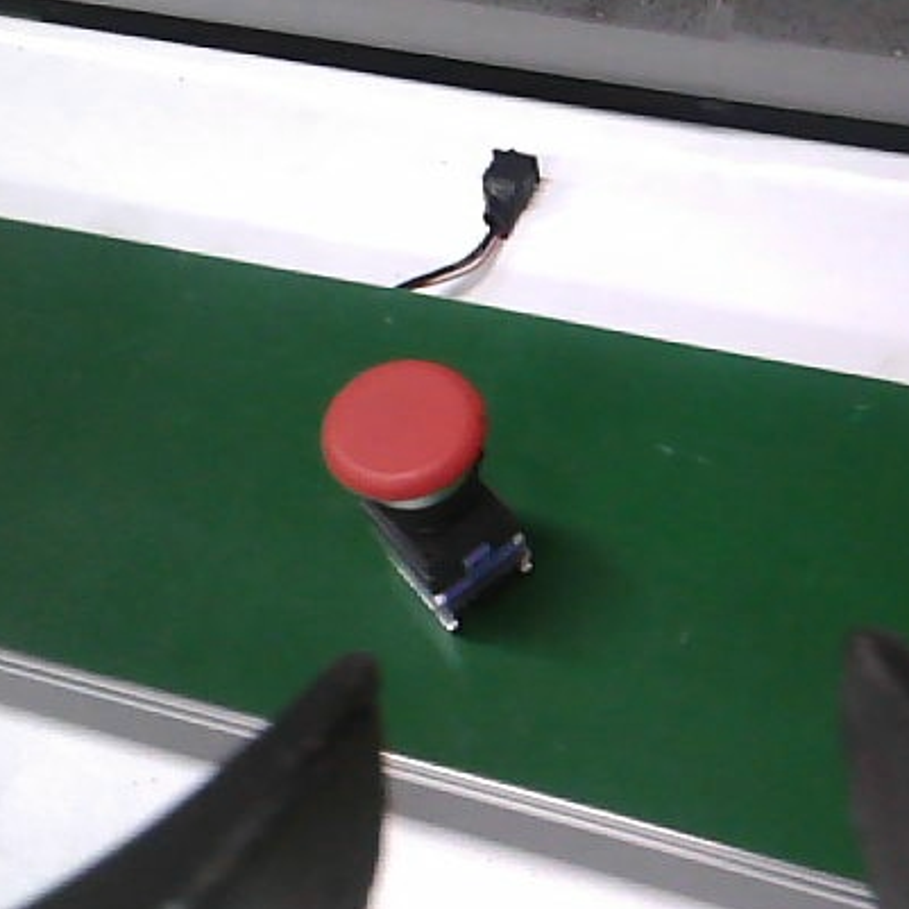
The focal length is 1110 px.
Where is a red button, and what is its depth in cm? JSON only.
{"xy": [404, 429], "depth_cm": 24.9}
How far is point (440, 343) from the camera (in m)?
0.36
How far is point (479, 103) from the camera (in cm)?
52.5
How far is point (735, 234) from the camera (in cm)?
47.0
